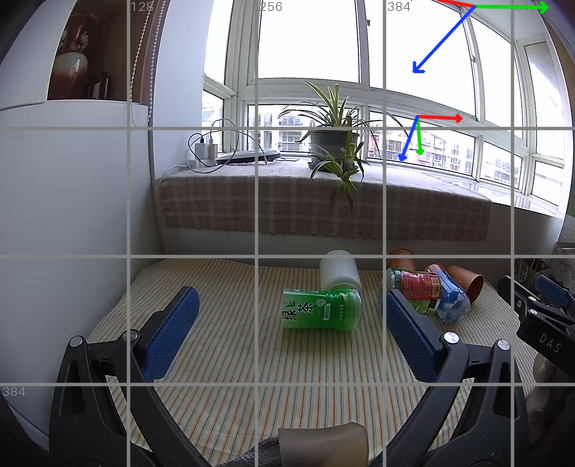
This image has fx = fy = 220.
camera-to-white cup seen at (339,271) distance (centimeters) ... 35.2
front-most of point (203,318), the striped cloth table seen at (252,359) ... striped cloth table seen at (252,359)
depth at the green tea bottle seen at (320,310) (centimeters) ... 29.1
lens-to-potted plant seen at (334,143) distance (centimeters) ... 55.0
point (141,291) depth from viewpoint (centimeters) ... 35.9
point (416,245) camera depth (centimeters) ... 49.7
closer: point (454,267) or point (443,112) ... point (454,267)
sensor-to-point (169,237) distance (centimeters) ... 53.7
